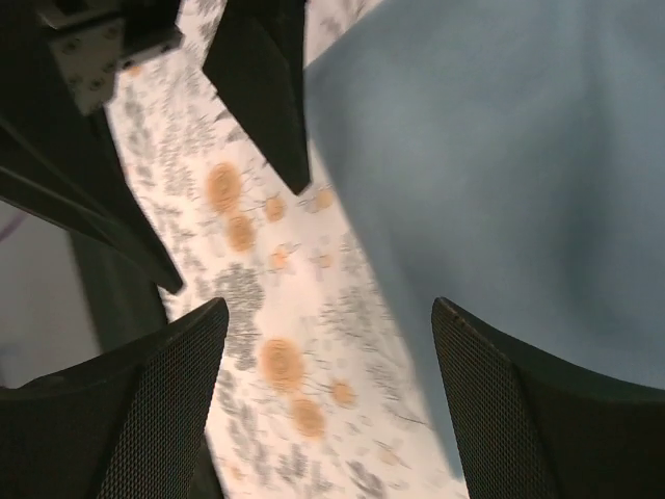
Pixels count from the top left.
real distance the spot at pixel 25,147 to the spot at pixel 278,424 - 26.0 cm
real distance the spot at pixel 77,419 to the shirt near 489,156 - 21.0 cm
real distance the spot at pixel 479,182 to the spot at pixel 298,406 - 19.8 cm
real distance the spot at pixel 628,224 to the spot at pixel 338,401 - 19.7 cm
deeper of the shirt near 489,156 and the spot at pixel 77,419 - the shirt near 489,156
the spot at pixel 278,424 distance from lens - 30.8 cm
